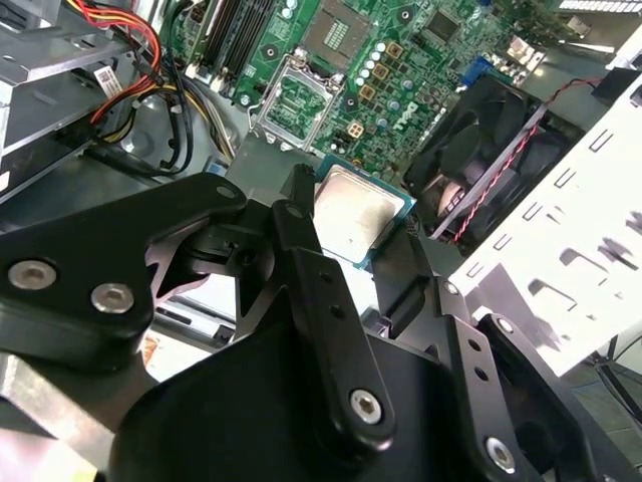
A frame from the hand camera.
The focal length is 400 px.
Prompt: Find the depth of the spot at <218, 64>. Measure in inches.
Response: 12.3 in

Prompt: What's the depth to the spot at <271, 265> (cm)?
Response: 10.5 cm

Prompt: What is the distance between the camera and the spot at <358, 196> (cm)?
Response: 14.2 cm

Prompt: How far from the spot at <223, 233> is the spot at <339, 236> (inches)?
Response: 2.3 in

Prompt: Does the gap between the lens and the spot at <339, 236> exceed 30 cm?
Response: no

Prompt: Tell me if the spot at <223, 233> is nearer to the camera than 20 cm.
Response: yes

